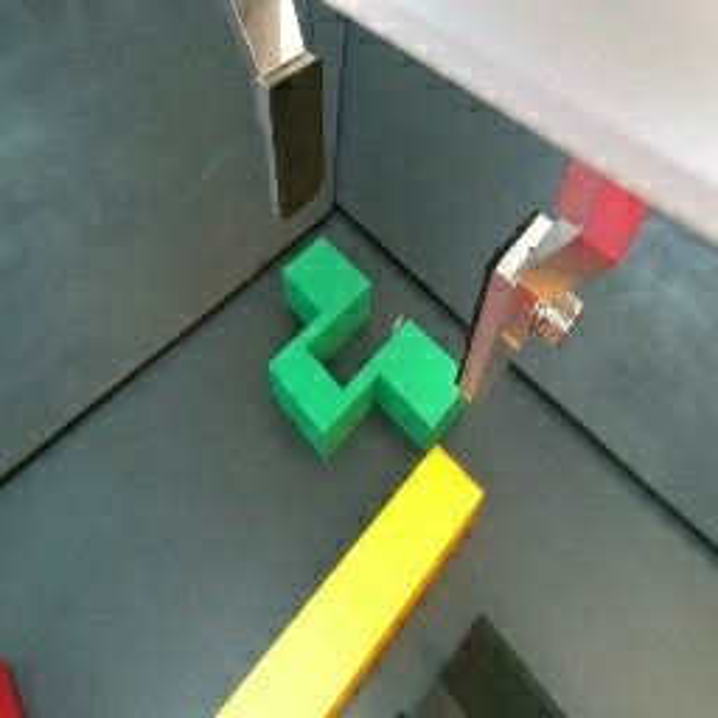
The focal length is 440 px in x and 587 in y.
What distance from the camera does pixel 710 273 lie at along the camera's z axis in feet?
0.89

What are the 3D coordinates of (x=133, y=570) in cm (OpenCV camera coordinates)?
(-14.1, 10.2, 28.3)

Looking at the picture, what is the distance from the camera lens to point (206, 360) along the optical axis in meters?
0.36

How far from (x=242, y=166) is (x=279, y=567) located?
255 millimetres

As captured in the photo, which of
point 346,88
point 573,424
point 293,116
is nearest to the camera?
point 293,116

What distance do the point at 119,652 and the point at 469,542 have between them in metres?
0.22

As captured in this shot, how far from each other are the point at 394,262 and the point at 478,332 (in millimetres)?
293

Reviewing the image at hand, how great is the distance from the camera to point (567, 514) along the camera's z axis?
30.1 centimetres

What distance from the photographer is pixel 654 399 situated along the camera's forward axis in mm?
300

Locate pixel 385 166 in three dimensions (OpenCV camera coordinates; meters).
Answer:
(0.032, -0.134, 0.402)

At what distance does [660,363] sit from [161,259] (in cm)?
37.4

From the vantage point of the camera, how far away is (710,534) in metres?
0.28

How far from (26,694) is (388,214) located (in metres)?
0.37

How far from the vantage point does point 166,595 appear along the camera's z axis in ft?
0.91

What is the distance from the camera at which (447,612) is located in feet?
0.89

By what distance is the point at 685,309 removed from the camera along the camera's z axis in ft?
0.94

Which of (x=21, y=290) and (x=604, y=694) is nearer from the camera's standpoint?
(x=604, y=694)

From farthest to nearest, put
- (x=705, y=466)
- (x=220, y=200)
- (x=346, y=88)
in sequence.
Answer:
(x=346, y=88) → (x=220, y=200) → (x=705, y=466)

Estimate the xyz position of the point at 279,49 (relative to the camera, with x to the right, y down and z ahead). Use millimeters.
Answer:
(-20, -67, 124)

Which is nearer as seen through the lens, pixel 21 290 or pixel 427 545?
pixel 427 545

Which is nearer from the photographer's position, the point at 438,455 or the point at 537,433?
the point at 438,455

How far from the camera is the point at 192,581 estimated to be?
28.0 cm

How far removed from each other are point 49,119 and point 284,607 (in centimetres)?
29.9
